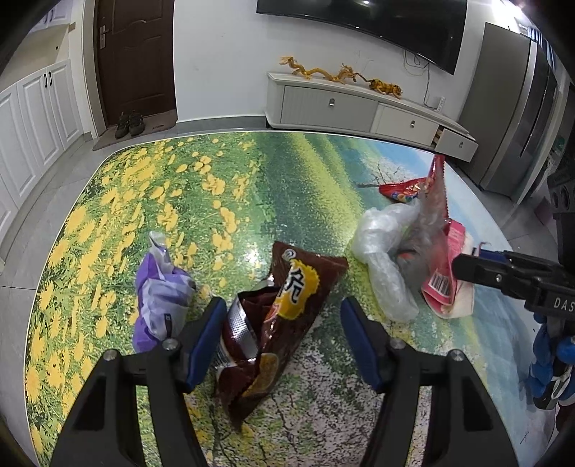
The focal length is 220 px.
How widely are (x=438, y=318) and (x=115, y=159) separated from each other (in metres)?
0.41

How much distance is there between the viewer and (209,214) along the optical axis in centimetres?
17.3

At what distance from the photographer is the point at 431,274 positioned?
12.5 cm

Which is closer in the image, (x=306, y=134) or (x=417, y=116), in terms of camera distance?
(x=306, y=134)

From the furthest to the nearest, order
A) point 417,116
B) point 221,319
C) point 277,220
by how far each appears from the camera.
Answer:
1. point 417,116
2. point 277,220
3. point 221,319

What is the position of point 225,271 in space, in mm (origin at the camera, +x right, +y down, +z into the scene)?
(-39, 19, 142)

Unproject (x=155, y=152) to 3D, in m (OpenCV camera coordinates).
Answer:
(-0.168, -0.117, 0.235)

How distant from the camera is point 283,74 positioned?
103.8 cm

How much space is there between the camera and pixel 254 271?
144 mm

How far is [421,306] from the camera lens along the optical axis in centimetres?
13.7

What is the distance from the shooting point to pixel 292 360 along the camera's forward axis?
110 mm

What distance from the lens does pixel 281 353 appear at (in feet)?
0.31

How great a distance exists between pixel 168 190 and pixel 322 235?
150mm

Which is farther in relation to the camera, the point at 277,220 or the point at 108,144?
the point at 108,144

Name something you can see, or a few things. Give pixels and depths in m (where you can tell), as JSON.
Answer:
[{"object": "purple wrapper", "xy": [162, 298], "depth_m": 0.091}, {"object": "dark door", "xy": [137, 58]}, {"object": "brown snack bag", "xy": [284, 309], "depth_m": 0.093}, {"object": "clear plastic bag", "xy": [385, 248]}, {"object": "white TV cabinet", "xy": [359, 108], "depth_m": 1.070}, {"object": "grey fridge", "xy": [518, 115]}]

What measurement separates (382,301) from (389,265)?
0.077 ft

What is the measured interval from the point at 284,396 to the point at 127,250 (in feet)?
0.50

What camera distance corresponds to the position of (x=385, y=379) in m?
0.06
